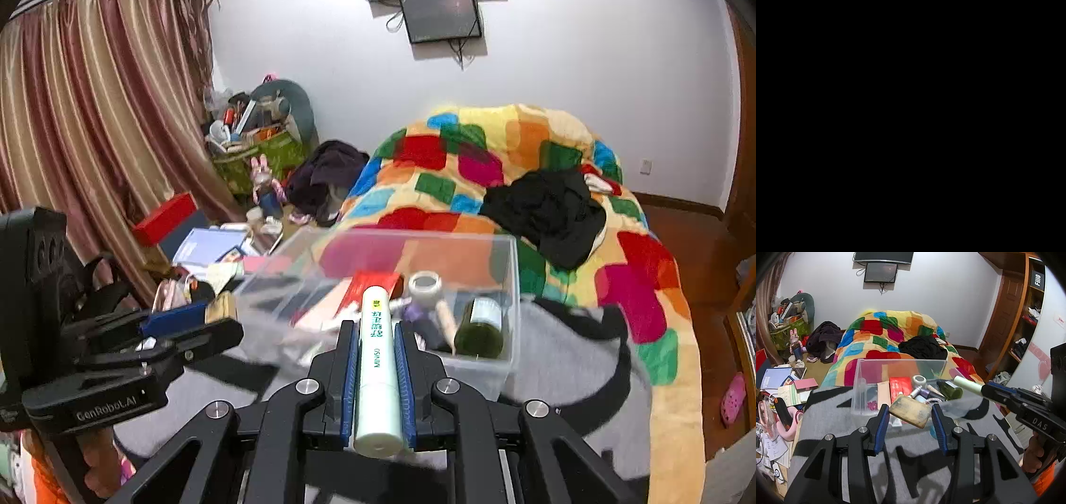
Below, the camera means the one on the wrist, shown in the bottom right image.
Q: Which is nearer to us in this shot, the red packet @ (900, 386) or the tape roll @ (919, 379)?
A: the red packet
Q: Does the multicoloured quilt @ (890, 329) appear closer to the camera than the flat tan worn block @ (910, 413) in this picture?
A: nope
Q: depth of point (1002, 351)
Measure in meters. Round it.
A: 1.12 meters
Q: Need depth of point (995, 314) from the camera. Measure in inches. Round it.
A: 64 inches
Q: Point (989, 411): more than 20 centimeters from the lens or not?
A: yep
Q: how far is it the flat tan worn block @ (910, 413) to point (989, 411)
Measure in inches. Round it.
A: 12 inches
